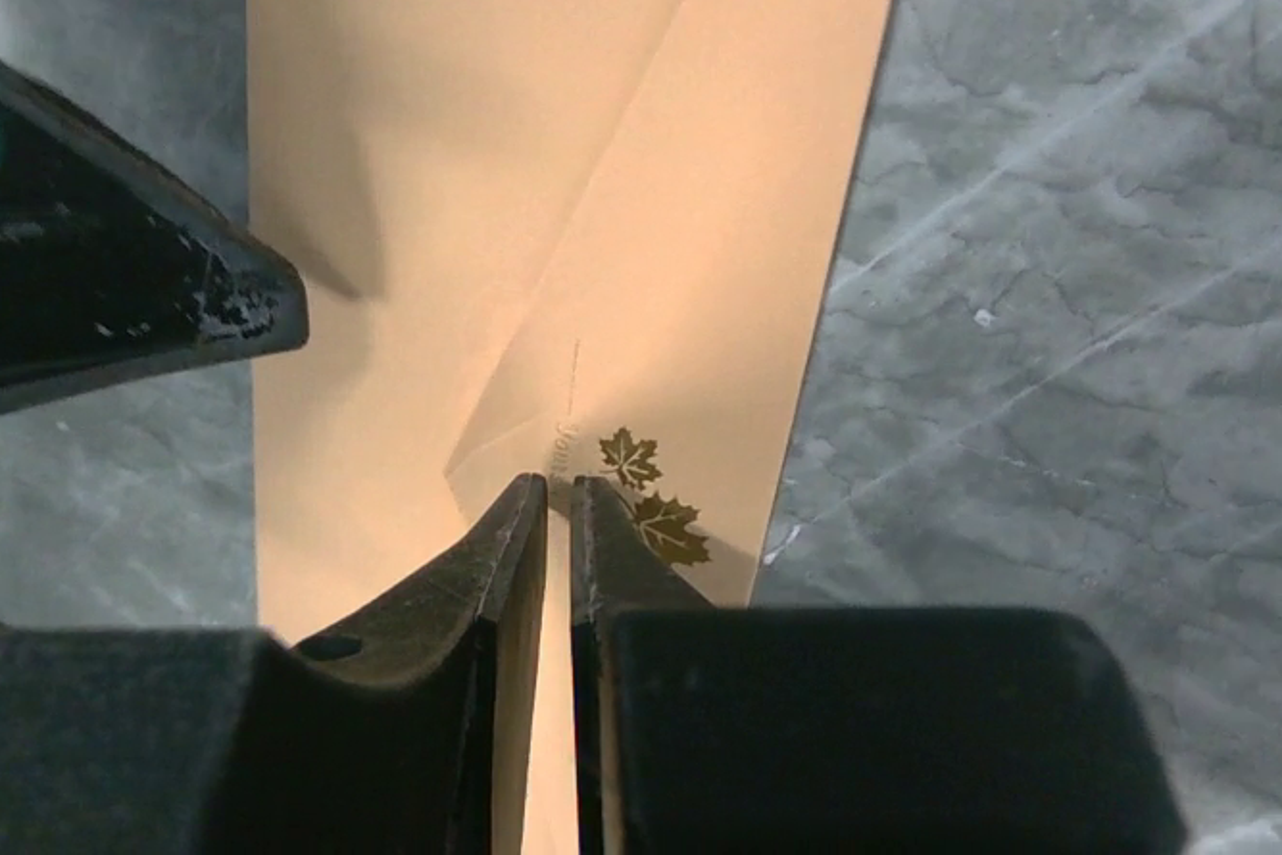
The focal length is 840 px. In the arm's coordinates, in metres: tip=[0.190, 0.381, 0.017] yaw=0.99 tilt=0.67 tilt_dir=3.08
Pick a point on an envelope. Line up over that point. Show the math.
Envelope: at (558, 106)
Going straight down, the gripper lands at: (577, 479)
Offset right in the image ≈ -0.001 m
Offset up in the image ≈ 0.066 m
Image right, in the arm's axes = (cos(yaw), sin(yaw)) = (cos(0.99), sin(0.99)) = (0.549, 0.836)
Image up, in the arm's axes = (-sin(yaw), cos(yaw)) = (-0.836, 0.549)
Move = offset right × image right + offset up × image up = -0.001 × (0.549, 0.836) + 0.066 × (-0.836, 0.549) = (-0.056, 0.035) m
Target = tip + move = (0.190, 0.381) + (-0.056, 0.035) = (0.134, 0.416) m
Length of the move = √((-0.056)² + 0.035²) = 0.066 m
Lined up to begin with (within 0.02 m)? 0.066 ≥ 0.02, so no
